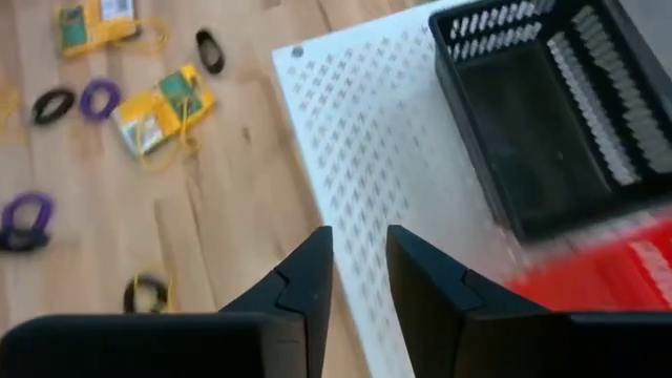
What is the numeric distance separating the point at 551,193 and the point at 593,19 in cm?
12.2

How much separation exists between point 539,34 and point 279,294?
0.957 ft

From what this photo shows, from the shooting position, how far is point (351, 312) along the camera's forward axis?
229 millimetres

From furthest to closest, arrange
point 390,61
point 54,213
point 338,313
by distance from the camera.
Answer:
point 54,213 > point 338,313 > point 390,61

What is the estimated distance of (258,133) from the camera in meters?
0.409

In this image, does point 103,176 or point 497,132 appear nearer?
point 497,132

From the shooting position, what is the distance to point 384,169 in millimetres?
250

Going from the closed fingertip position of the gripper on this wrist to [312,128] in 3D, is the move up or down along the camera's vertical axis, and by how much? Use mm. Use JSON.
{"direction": "up", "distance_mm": 63}

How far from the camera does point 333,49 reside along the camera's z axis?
0.904ft

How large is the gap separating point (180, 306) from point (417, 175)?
290 mm

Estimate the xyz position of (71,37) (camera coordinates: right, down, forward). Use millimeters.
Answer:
(-343, -196, 443)

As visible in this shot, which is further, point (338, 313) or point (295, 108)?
point (338, 313)

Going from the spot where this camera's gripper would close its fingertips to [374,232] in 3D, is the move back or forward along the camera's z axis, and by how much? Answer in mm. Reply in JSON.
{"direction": "forward", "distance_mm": 130}

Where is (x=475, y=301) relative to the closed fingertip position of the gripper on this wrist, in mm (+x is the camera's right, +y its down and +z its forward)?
(15, 2, -47)

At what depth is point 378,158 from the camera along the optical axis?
0.252m

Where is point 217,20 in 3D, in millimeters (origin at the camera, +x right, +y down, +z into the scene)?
(-154, -221, 450)

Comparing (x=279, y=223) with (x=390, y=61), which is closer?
(x=390, y=61)

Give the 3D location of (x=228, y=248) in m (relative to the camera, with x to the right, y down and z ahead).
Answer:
(-0.117, 0.068, 0.379)

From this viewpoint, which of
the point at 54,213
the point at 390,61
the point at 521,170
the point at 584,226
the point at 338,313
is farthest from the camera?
the point at 54,213

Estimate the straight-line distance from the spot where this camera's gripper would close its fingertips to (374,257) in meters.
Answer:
0.131

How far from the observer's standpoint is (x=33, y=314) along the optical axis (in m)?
0.371

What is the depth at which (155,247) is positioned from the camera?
0.383 m

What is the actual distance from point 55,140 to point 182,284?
9.74 inches

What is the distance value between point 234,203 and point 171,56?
21.7cm

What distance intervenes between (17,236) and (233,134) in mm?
270

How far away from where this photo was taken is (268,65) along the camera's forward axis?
43.1 cm

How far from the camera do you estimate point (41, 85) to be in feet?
1.436
